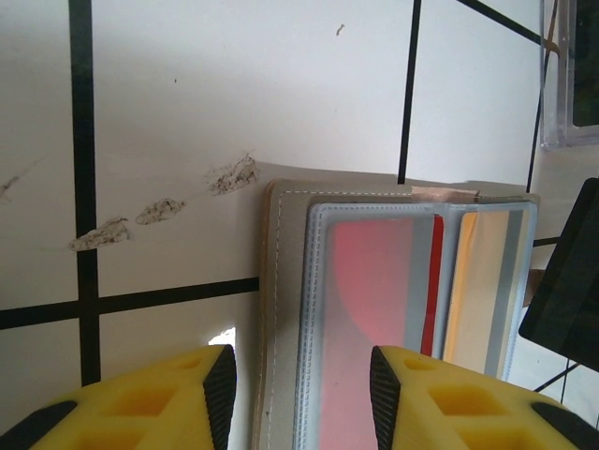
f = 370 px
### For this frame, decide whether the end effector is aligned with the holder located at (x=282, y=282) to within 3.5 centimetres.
yes

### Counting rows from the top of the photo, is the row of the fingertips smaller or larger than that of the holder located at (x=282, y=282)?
larger

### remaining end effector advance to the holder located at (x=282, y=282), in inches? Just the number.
0.6

